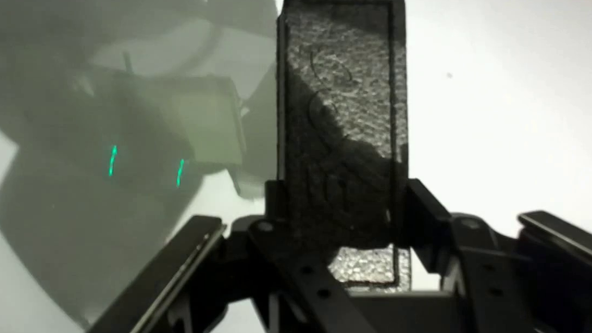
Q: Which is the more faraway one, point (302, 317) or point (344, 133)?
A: point (344, 133)
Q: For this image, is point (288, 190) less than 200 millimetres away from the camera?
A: yes
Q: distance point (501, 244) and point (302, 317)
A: 76 millimetres
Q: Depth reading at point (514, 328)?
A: 78 millimetres
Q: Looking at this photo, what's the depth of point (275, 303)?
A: 105 millimetres
